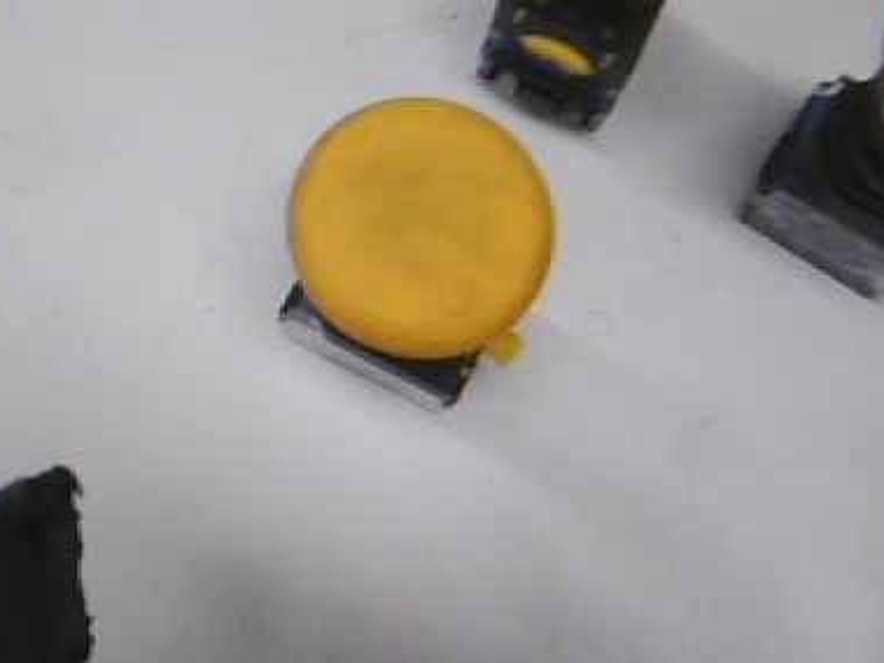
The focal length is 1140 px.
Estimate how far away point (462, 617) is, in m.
0.220
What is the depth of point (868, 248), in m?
0.226
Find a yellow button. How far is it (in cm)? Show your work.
Position in the image: (425, 220)
Edges: (290, 227), (553, 227)
Span in the image = 553 - 290 = 263 px
Physical span ~ 3.7 cm
Distance = focal length * physical span / span in the image = 1140 * 3.7 / 263 = 16.0 cm
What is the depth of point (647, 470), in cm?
23.1
